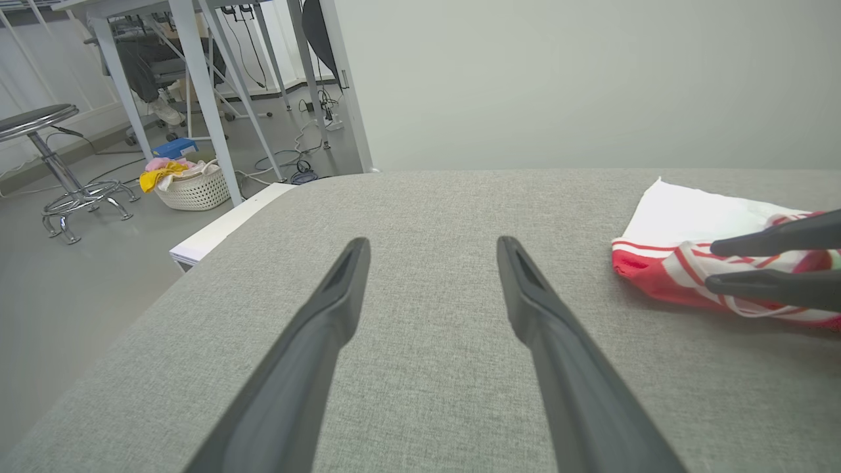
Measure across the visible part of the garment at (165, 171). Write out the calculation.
Real size ≈ 16.1 cm
Edge pixels: (140, 186), (180, 163)
Size in pixels = √((180 − 140)² + (186 − 163)²) = 46 px
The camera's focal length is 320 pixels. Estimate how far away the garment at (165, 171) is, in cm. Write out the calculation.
Depth = focal length × real size ÷ size in pixels = 320 × 16.1 ÷ 46 = 112.0 cm
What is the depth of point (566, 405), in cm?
5.9
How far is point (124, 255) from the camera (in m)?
1.083
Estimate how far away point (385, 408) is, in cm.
18.0
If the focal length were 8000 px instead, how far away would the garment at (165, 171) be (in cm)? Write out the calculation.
Depth = focal length × real size ÷ size in pixels = 8000 × 16.1 ÷ 46 = 2800.0 cm
